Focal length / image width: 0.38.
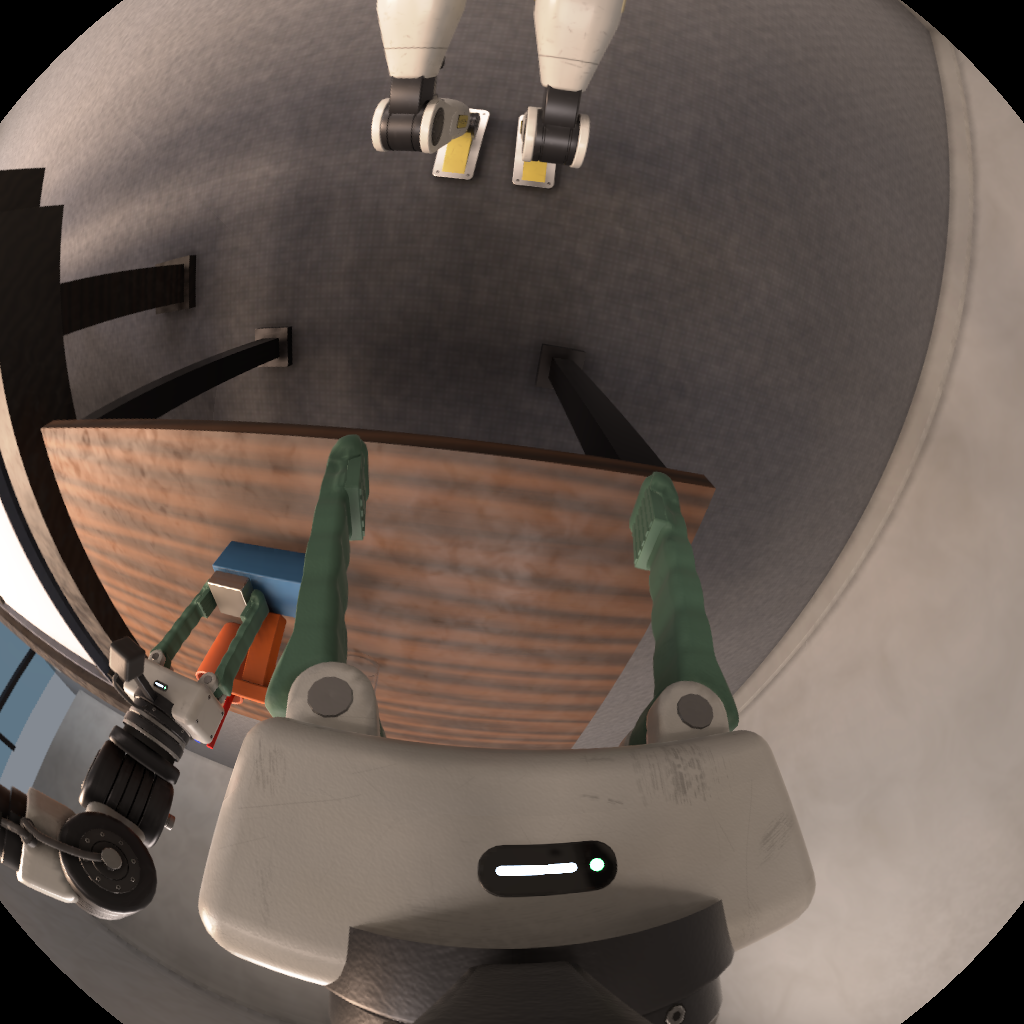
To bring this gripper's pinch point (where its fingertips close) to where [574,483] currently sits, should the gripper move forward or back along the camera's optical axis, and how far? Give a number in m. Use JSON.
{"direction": "forward", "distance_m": 0.176}

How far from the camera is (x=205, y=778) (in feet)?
10.060

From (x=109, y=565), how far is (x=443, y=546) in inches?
24.99

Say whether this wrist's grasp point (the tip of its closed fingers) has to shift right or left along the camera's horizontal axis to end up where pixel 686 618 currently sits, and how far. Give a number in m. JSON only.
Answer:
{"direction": "right", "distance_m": 0.053}

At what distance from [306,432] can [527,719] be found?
55.0 centimetres

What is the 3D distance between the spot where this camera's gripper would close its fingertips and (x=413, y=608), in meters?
0.312

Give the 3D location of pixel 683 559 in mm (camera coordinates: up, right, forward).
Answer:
(-17, 60, 125)

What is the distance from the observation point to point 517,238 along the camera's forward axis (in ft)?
2.748

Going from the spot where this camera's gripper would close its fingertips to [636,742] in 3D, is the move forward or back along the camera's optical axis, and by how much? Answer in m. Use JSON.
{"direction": "back", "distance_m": 0.099}

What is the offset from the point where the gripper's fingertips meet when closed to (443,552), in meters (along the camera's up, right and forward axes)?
(-0.055, -0.067, 0.216)

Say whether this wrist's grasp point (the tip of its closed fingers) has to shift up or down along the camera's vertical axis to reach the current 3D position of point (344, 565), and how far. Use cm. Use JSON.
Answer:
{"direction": "down", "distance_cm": 3.0}

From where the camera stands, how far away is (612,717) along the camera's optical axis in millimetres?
2131

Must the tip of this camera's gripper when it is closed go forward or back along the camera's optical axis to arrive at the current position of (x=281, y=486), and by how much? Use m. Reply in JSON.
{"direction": "forward", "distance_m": 0.168}

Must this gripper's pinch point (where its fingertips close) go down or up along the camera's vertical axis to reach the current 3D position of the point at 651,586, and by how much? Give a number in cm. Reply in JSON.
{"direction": "down", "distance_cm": 4.2}

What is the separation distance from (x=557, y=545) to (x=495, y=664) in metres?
0.216

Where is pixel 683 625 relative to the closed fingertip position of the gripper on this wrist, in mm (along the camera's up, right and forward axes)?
(-46, 51, -78)

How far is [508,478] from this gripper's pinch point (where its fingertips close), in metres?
0.173

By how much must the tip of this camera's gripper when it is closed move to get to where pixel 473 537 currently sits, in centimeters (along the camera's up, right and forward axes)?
(-3.9, -3.5, 20.6)

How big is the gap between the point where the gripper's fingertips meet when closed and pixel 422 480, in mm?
189

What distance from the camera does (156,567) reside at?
0.407 meters
